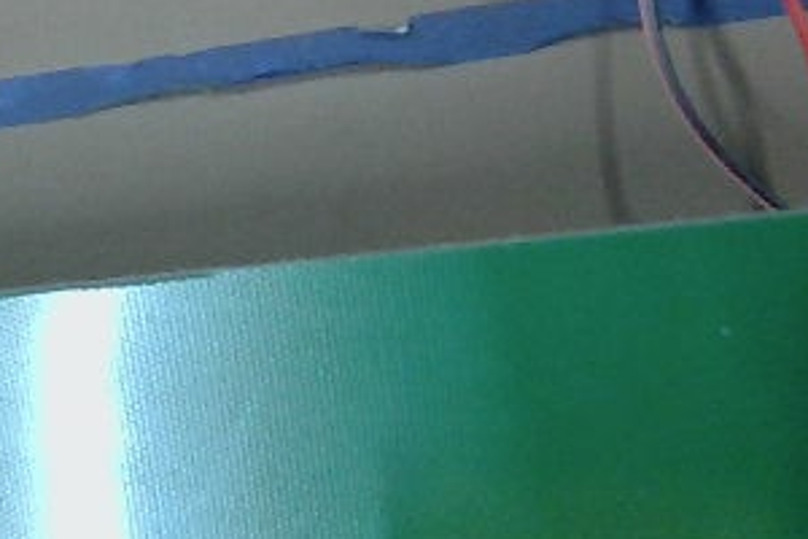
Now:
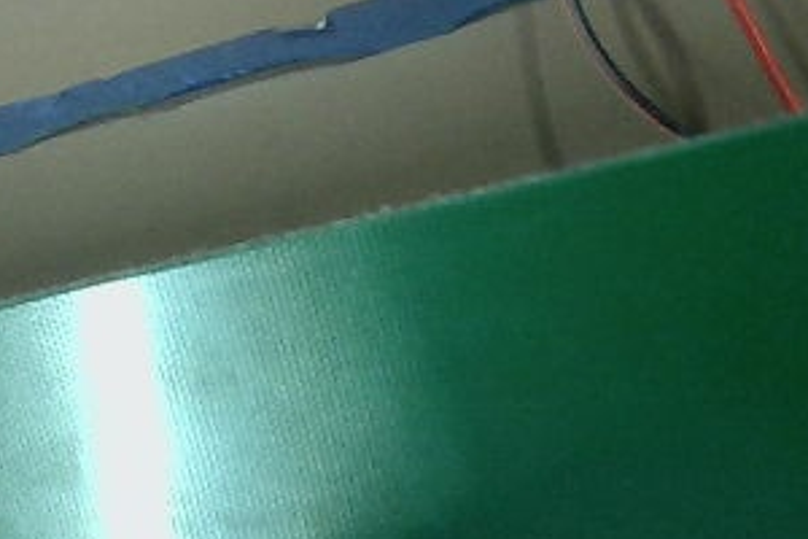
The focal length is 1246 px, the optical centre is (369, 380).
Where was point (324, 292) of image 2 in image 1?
[423, 308]
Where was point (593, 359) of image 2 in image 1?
[676, 400]
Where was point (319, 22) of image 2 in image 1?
[401, 26]
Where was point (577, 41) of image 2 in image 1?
[656, 78]
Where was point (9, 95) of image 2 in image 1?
[80, 59]
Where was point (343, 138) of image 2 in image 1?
[413, 142]
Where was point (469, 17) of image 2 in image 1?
[550, 40]
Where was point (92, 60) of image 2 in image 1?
[169, 35]
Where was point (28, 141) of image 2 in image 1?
[94, 107]
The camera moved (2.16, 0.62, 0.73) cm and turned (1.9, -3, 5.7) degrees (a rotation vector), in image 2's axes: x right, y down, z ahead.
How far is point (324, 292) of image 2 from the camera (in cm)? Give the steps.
Match in image 1: (423, 308)
Lens distortion: small
Corrected for the turn = (423, 308) rotated by (-1.9, 3, -5.7) degrees = (483, 341)
Parallax in x = 483 − 324 = 159 px
Pixels from centre = 483 − 369 = 114 px
Depth = (focal length × move right − pixels from centre × move ahead) / parallax = (1246 × 2.16 − 114 × 0.73) / 159 = (2691.36 − 83.22) / 159 = 2608.14 / 159 = 16.4 cm
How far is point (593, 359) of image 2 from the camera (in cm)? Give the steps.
Match in image 1: (676, 400)
Lens distortion: small
Corrected for the turn = (676, 400) rotated by (-1.9, 3, -5.7) degrees = (749, 408)
Parallax in x = 749 − 593 = 156 px
Pixels from centre = 749 − 369 = 380 px
Depth = (focal length × move right − pixels from centre × move ahead) / parallax = (1246 × 2.16 − 380 × 0.73) / 156 = (2691.36 − 277.4) / 156 = 2413.96 / 156 = 15.5 cm
